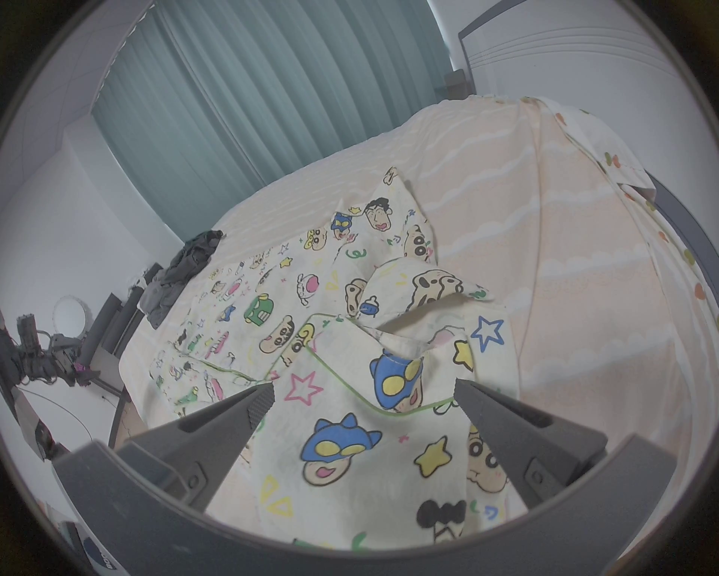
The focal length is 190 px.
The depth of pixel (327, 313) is 7.4 inches.
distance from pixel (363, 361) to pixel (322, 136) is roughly 64.4 inches
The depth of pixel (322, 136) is 47.8 inches.
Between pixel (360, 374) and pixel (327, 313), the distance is 3.2 inches.
